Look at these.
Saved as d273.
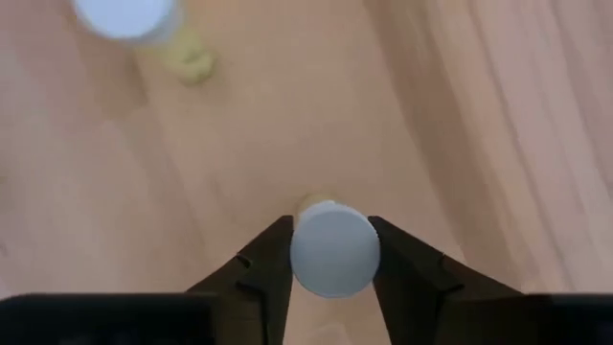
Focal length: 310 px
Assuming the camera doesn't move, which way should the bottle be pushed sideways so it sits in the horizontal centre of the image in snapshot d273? right
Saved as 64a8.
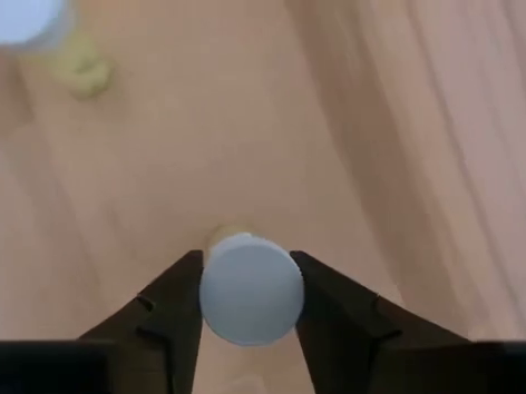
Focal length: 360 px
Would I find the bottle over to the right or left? left
